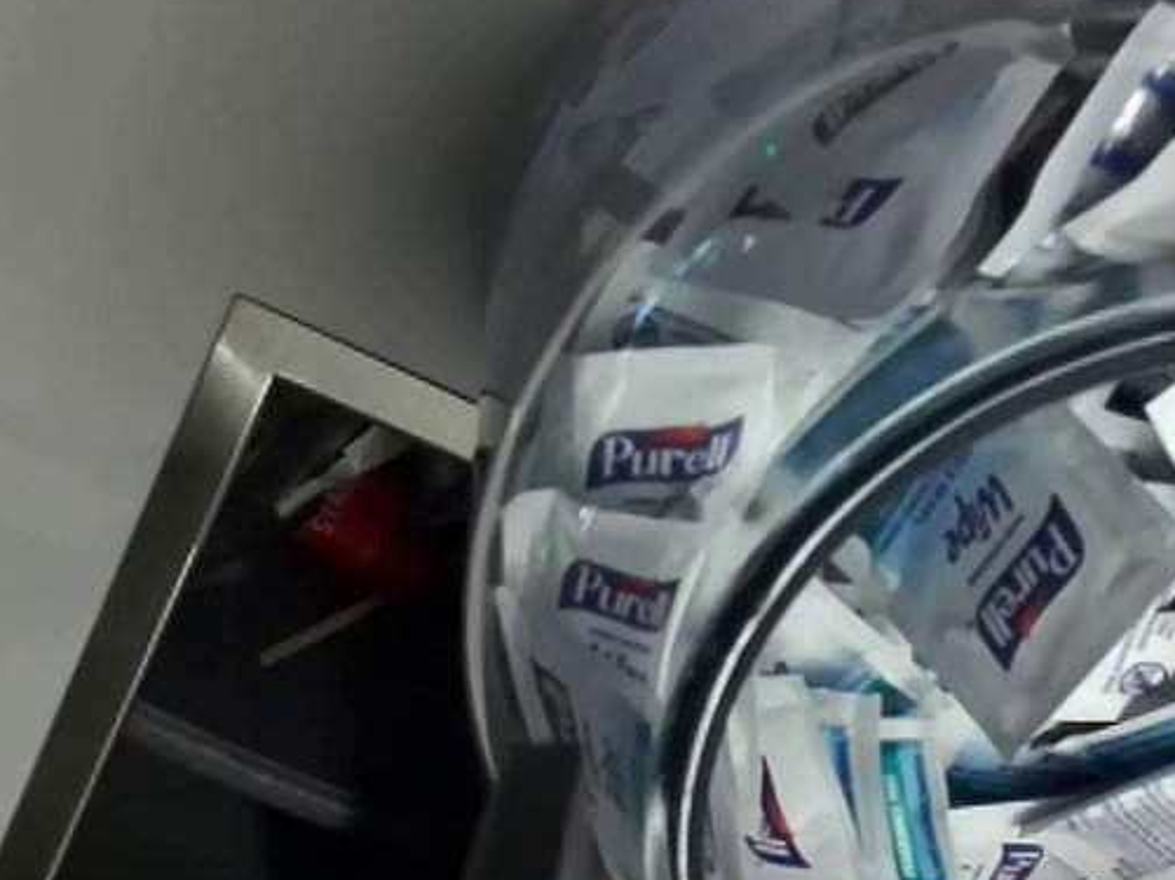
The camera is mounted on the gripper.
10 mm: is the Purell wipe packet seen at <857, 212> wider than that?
yes
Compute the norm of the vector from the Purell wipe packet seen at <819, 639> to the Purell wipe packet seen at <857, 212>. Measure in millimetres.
75 mm
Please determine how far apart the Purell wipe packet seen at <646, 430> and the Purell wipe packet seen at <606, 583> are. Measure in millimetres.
27 mm
